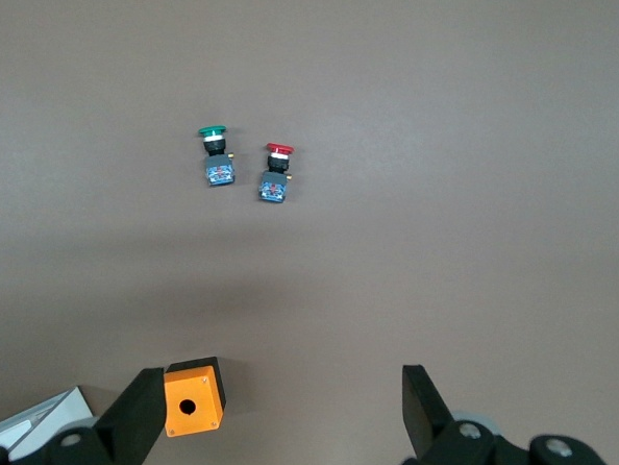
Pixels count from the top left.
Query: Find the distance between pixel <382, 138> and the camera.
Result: 57.0 centimeters
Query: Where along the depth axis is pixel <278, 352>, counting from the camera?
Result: 60.9 centimeters
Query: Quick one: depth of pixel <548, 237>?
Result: 59.6 centimeters
